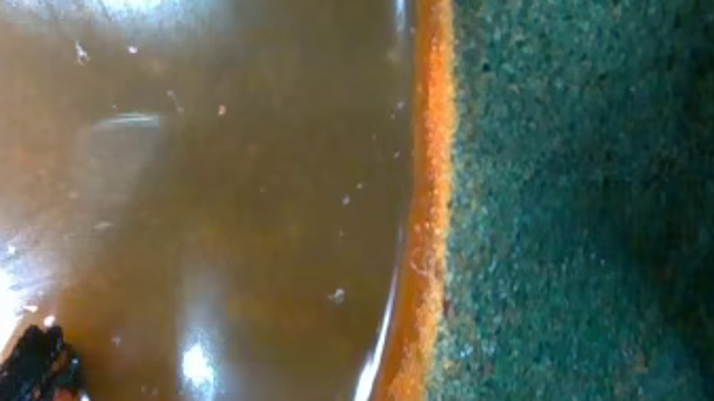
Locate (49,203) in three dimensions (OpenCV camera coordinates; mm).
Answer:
(-40, 0, 94)

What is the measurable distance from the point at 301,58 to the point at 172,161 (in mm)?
22

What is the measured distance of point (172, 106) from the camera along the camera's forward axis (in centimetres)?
8.9

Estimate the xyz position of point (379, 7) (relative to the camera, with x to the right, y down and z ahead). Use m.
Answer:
(0.003, -0.024, 0.083)

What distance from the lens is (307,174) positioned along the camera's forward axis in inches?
3.59

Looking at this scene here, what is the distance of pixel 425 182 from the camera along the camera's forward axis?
0.284 feet

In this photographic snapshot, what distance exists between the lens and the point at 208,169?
0.09 metres

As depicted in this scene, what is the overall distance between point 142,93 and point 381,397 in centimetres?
5.3

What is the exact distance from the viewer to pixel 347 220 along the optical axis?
93 millimetres

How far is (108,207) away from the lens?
0.309 feet

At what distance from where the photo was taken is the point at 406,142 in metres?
0.09

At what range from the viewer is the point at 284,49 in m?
0.09

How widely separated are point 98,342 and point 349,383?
35 mm

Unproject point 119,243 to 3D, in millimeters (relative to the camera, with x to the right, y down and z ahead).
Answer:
(-31, 5, 96)

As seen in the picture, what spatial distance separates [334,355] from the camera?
0.330 ft

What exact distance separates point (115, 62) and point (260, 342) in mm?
43
